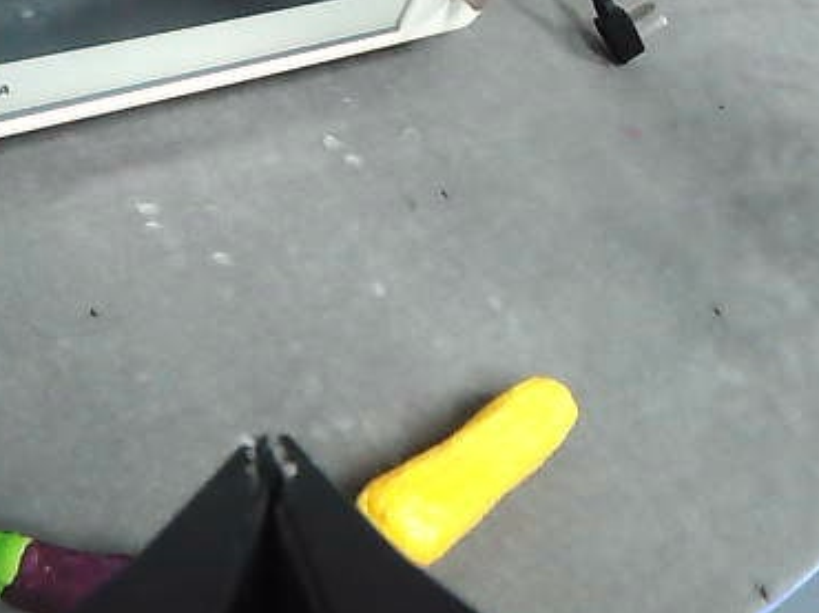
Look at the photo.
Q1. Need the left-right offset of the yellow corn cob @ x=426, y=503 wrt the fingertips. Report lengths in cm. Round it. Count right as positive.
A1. +6

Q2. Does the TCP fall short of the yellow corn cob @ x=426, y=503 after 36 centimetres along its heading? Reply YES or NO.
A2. NO

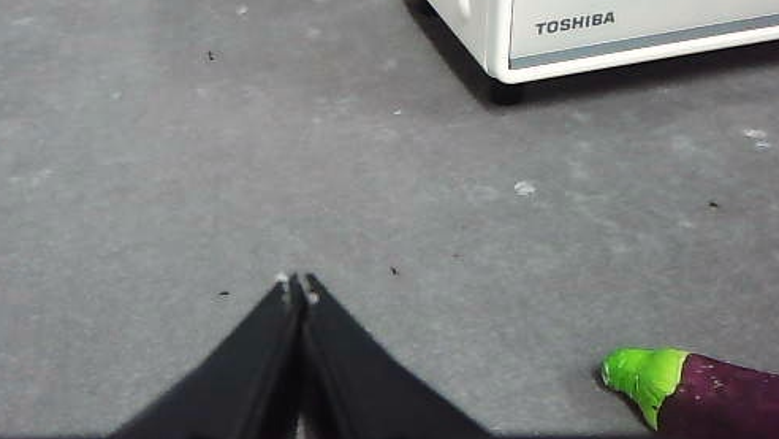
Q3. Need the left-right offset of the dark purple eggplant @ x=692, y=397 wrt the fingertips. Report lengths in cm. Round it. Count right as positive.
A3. +12

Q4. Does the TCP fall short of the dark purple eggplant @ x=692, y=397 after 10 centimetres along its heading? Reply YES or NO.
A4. NO

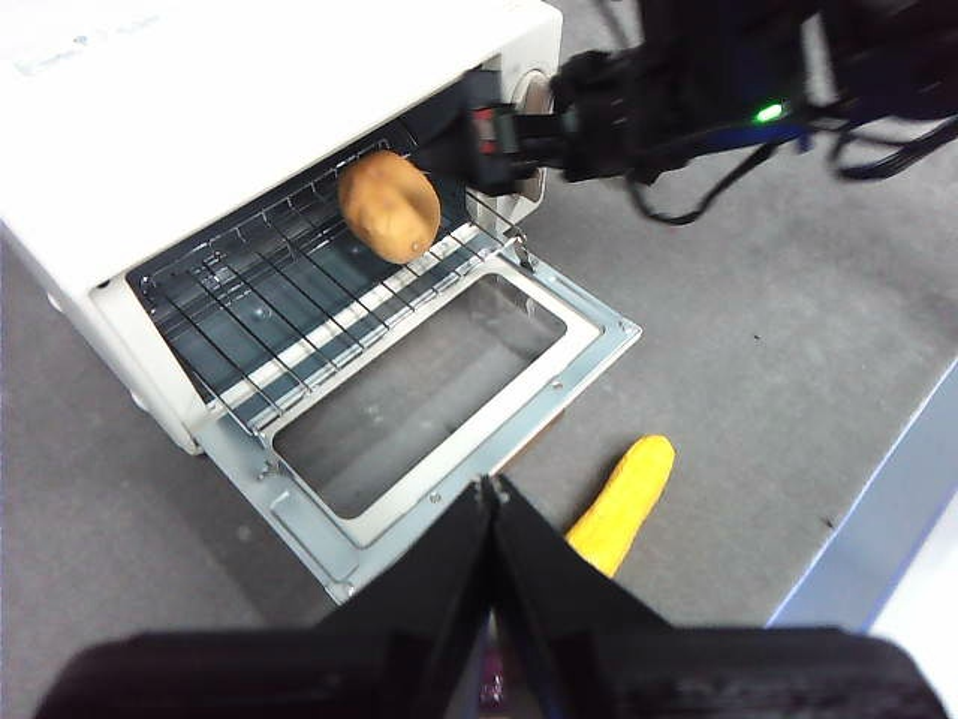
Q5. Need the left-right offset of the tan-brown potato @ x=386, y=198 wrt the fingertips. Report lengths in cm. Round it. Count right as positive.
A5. -7

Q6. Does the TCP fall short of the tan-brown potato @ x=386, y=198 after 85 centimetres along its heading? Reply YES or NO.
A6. NO

